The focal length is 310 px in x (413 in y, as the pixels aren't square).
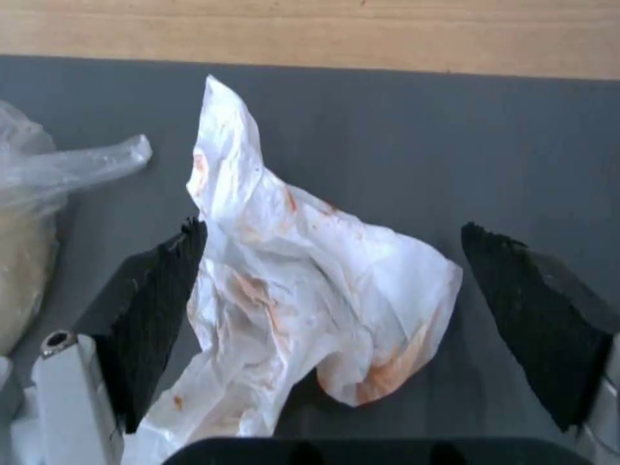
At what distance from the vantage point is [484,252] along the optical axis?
10.9 cm

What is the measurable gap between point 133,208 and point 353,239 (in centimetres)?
9.6

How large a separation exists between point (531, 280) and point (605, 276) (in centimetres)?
6.6

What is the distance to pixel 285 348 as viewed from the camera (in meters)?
0.096

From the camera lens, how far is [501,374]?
111 mm

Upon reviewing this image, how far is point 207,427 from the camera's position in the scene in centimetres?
9.3

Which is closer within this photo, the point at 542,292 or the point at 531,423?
the point at 542,292

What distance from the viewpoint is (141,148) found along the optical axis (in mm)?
148

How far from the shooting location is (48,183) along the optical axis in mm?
125

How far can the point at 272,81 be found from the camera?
0.170m

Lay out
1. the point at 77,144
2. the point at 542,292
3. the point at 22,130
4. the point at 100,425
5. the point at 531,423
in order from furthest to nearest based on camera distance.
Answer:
the point at 77,144
the point at 22,130
the point at 531,423
the point at 542,292
the point at 100,425

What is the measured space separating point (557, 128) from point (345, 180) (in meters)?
0.106

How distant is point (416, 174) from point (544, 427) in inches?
3.34

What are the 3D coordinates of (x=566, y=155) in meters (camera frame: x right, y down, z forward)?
(0.120, -0.027, 0.146)

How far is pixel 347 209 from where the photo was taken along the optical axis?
137 millimetres

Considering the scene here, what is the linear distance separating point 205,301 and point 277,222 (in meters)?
0.033

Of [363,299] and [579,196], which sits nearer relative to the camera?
[363,299]

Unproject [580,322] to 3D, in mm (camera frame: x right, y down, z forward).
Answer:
(63, 15, 72)

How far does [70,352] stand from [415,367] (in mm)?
98

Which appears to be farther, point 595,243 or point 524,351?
point 595,243

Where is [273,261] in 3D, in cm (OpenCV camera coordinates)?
(-1.2, 0.7, 10.8)

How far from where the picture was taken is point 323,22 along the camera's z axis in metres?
0.190

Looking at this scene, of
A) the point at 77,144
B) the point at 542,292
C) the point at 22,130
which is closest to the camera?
the point at 542,292
